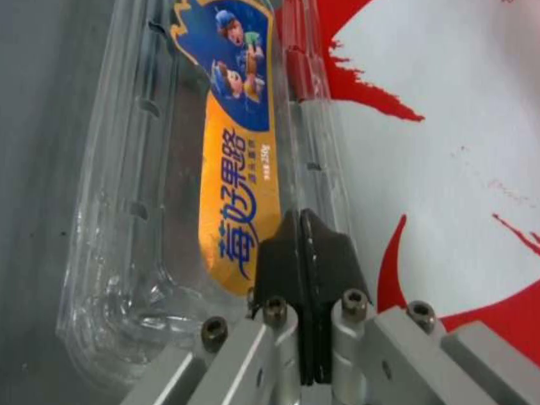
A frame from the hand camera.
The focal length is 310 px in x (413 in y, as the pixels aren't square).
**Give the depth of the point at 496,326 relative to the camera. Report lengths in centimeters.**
It's 17.6 centimeters away.

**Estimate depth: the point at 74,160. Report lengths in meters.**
0.125 meters, roughly.

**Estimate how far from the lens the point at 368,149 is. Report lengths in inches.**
That's 8.5 inches.

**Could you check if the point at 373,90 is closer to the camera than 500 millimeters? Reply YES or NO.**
YES

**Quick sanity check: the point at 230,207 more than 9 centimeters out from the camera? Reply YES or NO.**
YES

